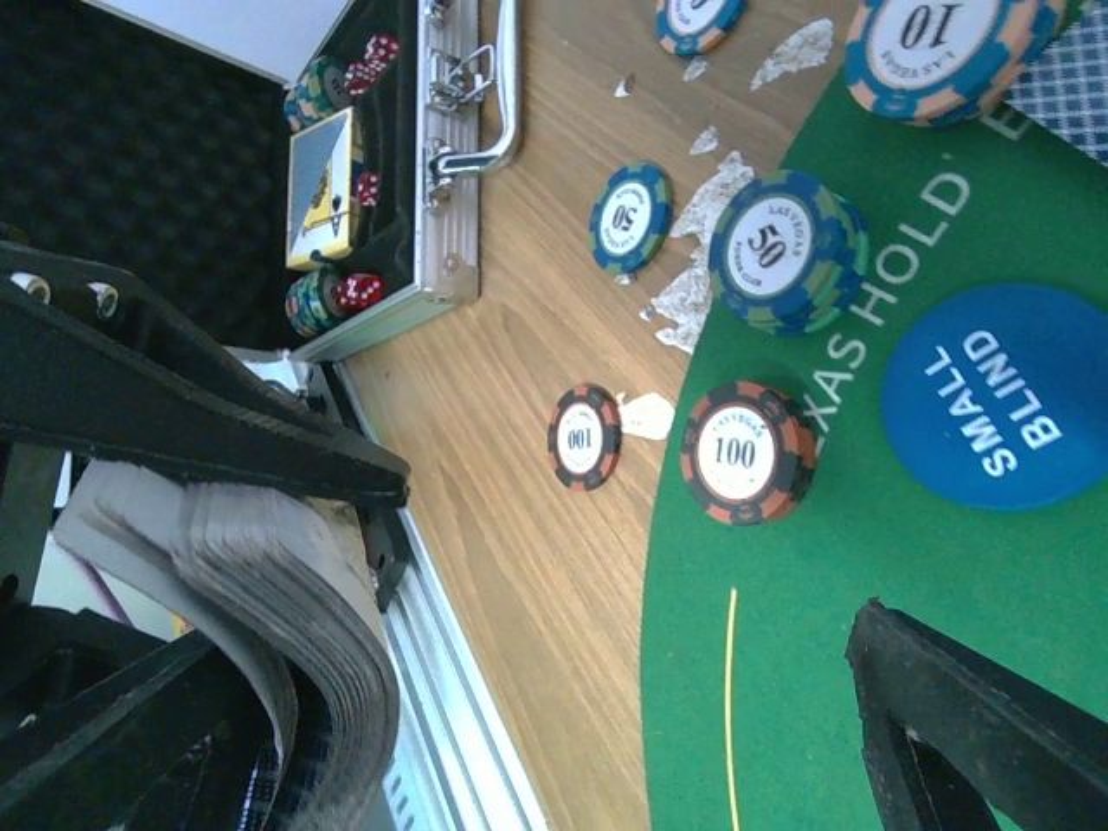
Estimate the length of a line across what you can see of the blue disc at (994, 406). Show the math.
Physical size ≈ 4.7 cm
Edge pixels: (994, 286), (994, 508)
Size in the image = 508 − 286 = 222 px
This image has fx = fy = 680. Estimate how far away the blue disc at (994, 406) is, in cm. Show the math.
Distance = focal length × physical size ÷ size in the image = 680 × 4.7 ÷ 222 = 14.4 cm
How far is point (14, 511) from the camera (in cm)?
13.1
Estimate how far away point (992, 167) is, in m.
0.149
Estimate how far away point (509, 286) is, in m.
0.308
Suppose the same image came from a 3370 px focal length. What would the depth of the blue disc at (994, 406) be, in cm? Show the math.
Distance = focal length × physical size ÷ size in the image = 3370 × 4.7 ÷ 222 = 71.3 cm
